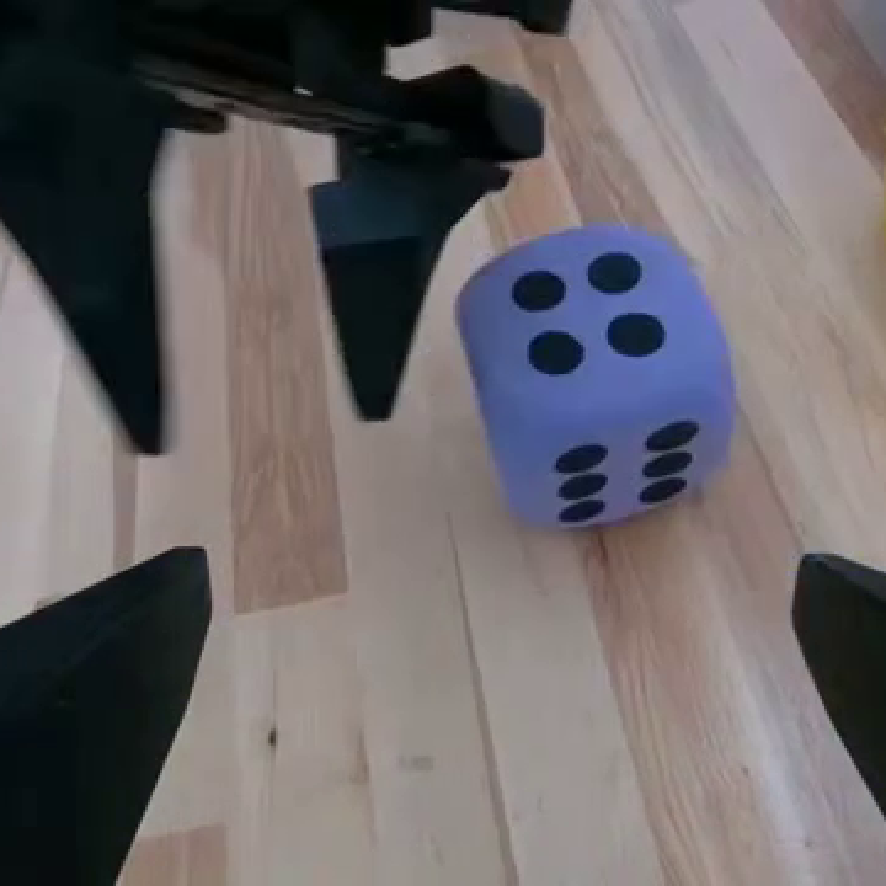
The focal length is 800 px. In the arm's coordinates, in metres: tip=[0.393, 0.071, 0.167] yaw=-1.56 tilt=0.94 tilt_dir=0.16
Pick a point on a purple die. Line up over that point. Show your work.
Purple die: pixel (596, 353)
Where the gripper would land: (574, 792)
Gap right in the picture ≈ 0.021 m
Gap up in the picture ≈ 0.112 m
Picture right, in the arm's axes = (cos(yaw), sin(yaw)) = (cos(-1.56), sin(-1.56)) = (0.011, -1.000)
Picture up, in the arm's axes = (-sin(yaw), cos(yaw)) = (1.000, 0.011)
Move = gap right * picture right + gap up * picture up = 0.021 * (0.011, -1.000) + 0.112 * (1.000, 0.011) = (0.112, -0.020) m
Goal = tip + move = (0.393, 0.071) + (0.112, -0.020) = (0.505, 0.051) m
Length of the move = sqrt(0.112^2 + (-0.020)^2) = 0.114 m
Lined up before moving (within 0.02 m)? 0.114 >= 0.02, so no
